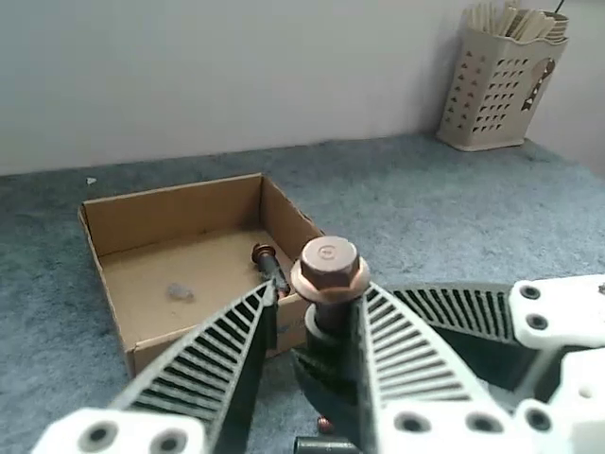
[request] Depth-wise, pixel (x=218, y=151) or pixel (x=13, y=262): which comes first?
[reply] pixel (x=13, y=262)
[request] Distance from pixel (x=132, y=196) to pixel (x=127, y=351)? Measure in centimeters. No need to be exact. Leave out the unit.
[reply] 15
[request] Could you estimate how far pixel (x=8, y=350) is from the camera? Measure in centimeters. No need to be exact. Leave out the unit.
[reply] 26
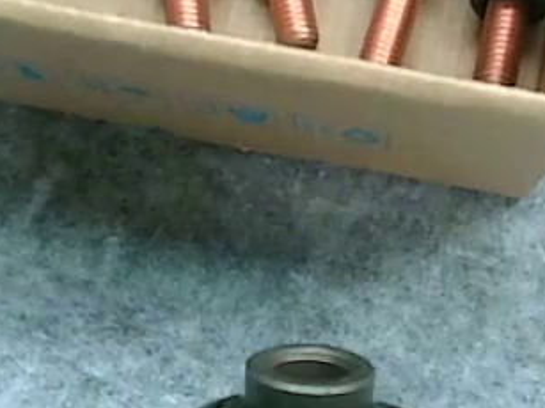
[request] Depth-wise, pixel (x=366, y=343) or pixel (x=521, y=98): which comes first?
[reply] pixel (x=521, y=98)
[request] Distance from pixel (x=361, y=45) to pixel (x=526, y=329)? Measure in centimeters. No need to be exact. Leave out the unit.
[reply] 7
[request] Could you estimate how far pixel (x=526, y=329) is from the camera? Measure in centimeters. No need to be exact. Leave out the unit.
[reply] 17
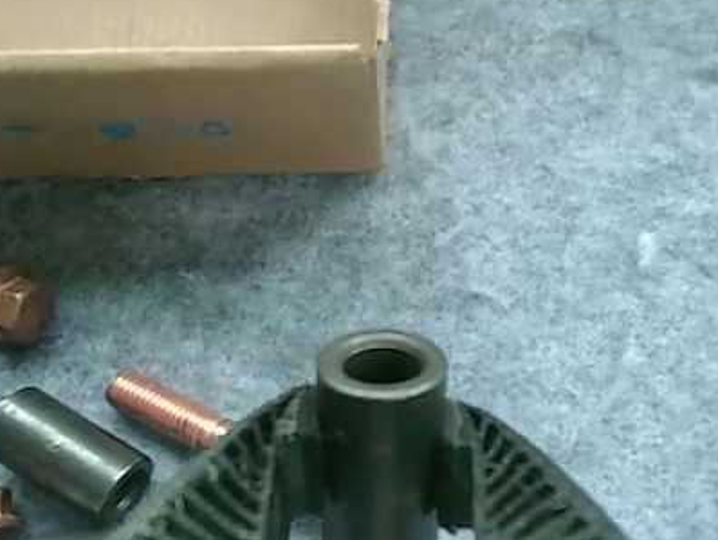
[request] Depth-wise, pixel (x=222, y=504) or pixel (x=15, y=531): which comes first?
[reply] pixel (x=222, y=504)
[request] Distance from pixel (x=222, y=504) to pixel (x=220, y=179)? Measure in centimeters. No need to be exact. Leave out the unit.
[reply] 13
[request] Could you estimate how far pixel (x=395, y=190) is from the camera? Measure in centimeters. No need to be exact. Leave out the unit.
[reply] 21
